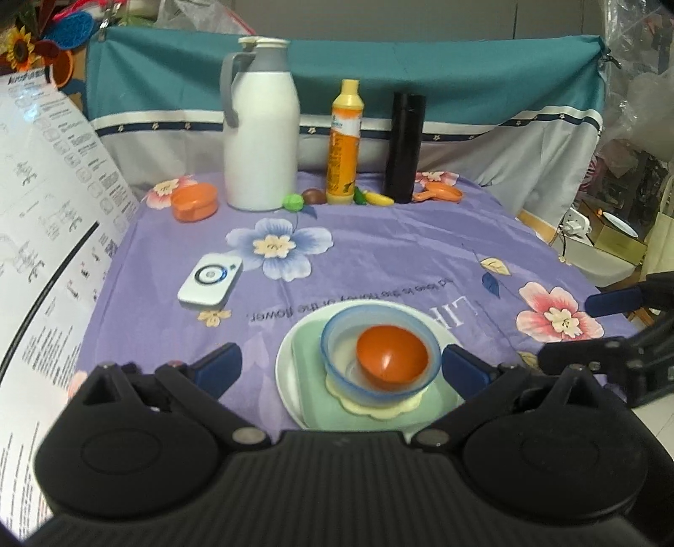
**As the camera sees it, on which side, left or right, is the black flask free to be touched without a sideways swipe also catching the white jug?**
Right.

**On a mirror-reversed display of this view, which side of the white remote would the yellow bottle near (343, 142) show up on, left or right?**
Left.

**Rejecting the object shown higher in the frame, which of the white jug or the white remote would be chosen?**
The white remote.

